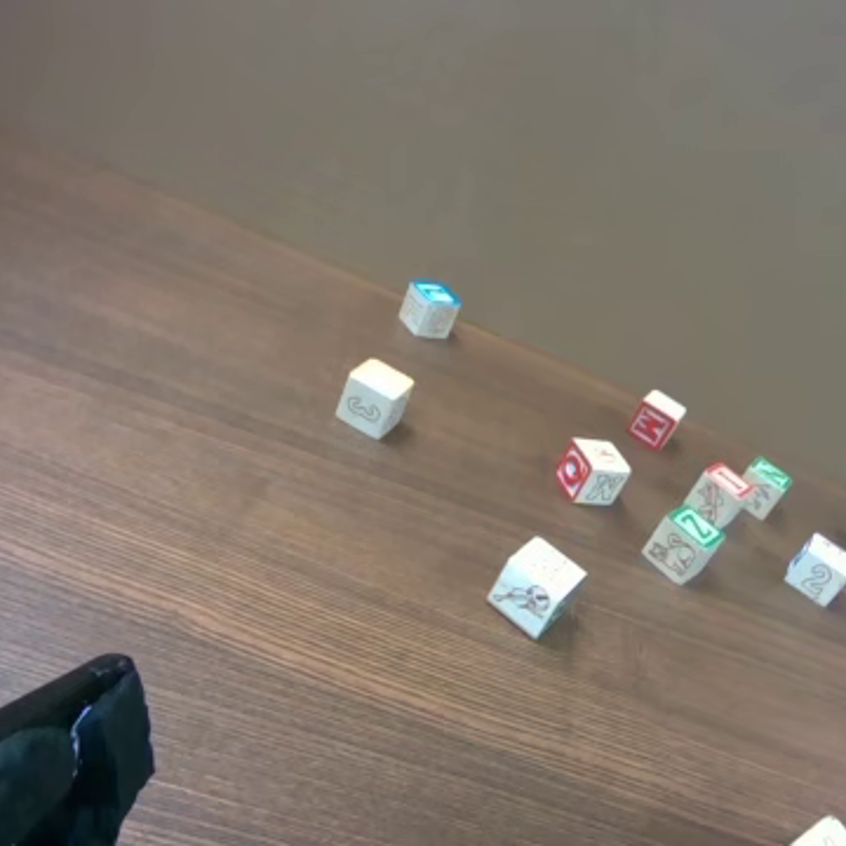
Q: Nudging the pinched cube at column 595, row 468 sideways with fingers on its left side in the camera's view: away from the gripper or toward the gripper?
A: away from the gripper
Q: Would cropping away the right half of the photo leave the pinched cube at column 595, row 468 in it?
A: no
